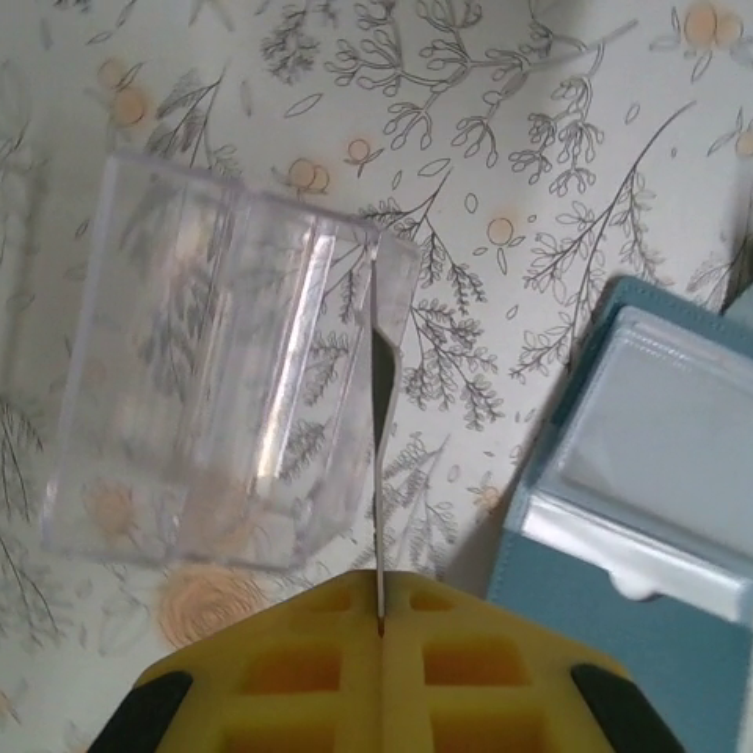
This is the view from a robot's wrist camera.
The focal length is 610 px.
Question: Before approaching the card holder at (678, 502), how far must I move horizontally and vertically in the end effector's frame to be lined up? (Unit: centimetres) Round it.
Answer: right 11 cm; down 6 cm

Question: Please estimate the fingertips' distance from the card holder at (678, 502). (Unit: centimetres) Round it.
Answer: 16 cm

